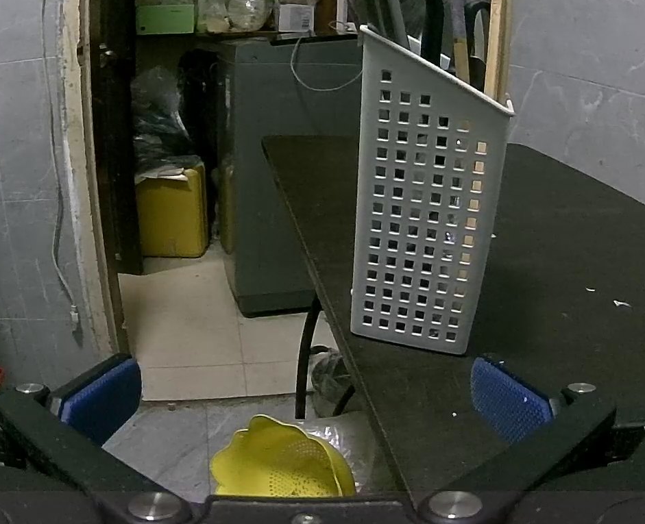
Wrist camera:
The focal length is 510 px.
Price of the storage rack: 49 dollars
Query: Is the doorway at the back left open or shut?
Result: The doorway is open, and you can see through it.
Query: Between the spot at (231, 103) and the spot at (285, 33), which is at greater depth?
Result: spot at (285, 33)
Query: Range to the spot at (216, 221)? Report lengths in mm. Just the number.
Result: 2114
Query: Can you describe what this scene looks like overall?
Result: A dark table stands in a room with grey tiled walls, and a pale perforated holder with long-handled items sits on it. A yellow basket is down beside the table, and a doorway behind leads to an area with a large grey cabinet-like object and other stored items. Parts of a gripper with blue pads show along the bottom of the view.
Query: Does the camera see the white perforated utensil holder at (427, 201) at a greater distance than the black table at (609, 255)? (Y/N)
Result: N
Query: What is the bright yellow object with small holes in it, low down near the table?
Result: It looks like a yellow plastic colander or draining basket.
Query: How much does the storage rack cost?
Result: The storage rack costs 49 dollars.
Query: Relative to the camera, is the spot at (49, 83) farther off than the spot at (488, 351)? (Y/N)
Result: Y
